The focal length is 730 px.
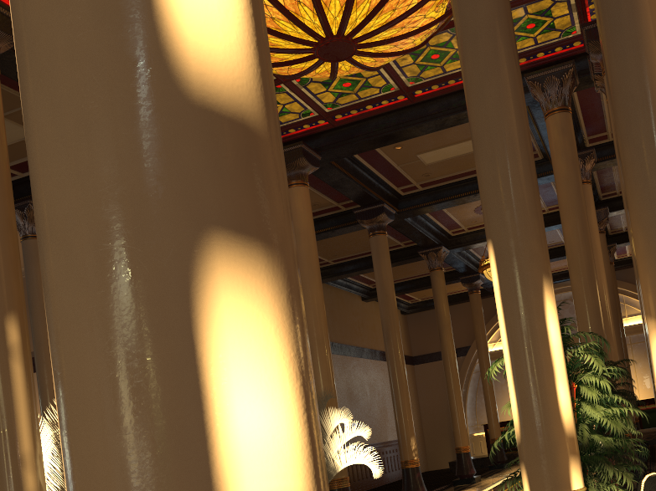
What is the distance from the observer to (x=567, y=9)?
365 inches

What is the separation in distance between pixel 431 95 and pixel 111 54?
10299 mm

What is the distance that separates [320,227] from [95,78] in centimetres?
1488

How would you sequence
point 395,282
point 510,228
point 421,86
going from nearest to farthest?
1. point 510,228
2. point 421,86
3. point 395,282

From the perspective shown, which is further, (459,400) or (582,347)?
(459,400)

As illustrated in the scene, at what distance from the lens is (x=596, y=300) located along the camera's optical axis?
9.26m

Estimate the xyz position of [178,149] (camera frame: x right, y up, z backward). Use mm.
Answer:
(-184, 114, -976)

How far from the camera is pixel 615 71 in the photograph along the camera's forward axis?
4190mm

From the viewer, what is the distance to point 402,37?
8.54m

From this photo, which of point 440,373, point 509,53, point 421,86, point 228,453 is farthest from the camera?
point 440,373

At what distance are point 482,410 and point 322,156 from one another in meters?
16.3

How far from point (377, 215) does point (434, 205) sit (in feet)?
4.38

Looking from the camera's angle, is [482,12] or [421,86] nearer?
[482,12]

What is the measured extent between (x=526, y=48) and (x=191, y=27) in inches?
382

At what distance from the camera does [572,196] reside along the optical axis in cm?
963

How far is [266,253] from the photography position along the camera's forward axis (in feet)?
3.28

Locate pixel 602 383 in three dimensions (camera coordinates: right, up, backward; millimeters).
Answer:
(1879, -914, -4740)

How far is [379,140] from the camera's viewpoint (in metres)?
11.6

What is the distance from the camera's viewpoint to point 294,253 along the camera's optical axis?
1.08m

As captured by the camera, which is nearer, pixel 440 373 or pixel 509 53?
pixel 509 53

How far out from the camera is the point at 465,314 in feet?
87.0

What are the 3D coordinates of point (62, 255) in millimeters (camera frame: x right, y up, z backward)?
(-328, -17, -972)

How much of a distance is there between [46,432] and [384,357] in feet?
59.8
